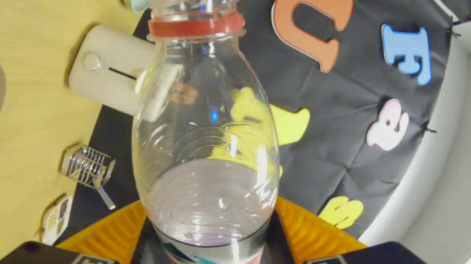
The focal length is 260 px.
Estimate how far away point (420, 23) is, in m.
0.945
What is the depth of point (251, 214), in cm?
9.1
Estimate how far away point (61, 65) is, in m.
0.409
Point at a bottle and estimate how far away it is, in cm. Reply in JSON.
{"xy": [204, 132], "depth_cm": 8.4}
